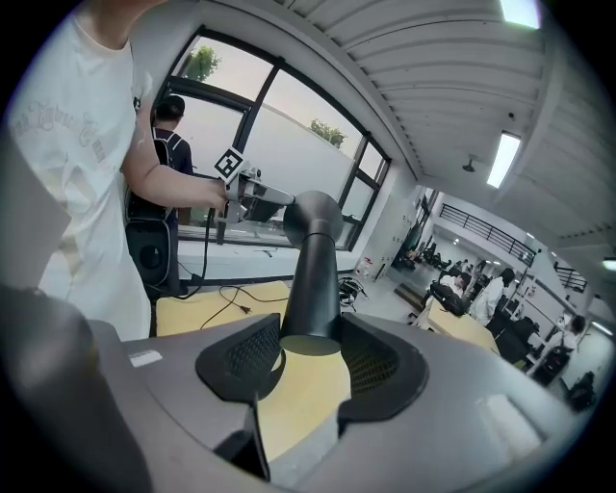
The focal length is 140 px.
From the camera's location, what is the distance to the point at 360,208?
2.862 metres

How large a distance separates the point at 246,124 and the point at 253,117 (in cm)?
10.0

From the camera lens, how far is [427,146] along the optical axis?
1.890 meters

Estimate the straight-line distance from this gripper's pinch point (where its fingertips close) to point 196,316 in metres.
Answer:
0.559

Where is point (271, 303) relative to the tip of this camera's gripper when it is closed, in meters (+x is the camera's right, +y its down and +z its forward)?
(-0.164, 0.235, 0.530)

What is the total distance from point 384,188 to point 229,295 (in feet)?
10.516

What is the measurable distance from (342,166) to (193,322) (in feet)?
8.146

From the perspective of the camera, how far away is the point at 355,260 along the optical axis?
10.043 feet

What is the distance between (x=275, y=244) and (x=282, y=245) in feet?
0.380

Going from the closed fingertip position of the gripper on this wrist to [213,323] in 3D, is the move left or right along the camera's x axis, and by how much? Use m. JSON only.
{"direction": "left", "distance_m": 0.340}

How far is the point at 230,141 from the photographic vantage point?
47.52 inches

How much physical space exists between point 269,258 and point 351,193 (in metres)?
1.850

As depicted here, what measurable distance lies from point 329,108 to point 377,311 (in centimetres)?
317.1

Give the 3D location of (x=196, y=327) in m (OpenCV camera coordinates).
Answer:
(-0.388, 0.298, 0.387)

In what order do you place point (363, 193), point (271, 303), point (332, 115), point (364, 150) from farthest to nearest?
1. point (363, 193)
2. point (364, 150)
3. point (332, 115)
4. point (271, 303)

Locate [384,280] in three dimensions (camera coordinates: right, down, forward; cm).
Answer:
(193.7, 98.2, 338.7)

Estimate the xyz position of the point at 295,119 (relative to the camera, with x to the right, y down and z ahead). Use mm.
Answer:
(-154, -1501, 1465)

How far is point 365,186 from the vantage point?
263.4 centimetres

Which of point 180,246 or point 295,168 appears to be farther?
point 295,168

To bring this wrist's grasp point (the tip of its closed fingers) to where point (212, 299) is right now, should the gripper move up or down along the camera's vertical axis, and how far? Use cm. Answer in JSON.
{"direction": "down", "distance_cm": 18.8}

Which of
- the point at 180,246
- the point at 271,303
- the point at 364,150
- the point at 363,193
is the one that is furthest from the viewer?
the point at 363,193

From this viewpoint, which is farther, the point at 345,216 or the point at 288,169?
the point at 345,216

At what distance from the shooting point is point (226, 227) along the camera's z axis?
1.693 metres

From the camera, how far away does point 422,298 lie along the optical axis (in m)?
2.739

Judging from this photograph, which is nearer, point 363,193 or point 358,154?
point 358,154

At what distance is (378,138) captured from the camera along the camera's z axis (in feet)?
6.831

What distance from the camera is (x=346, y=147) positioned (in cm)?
205.3
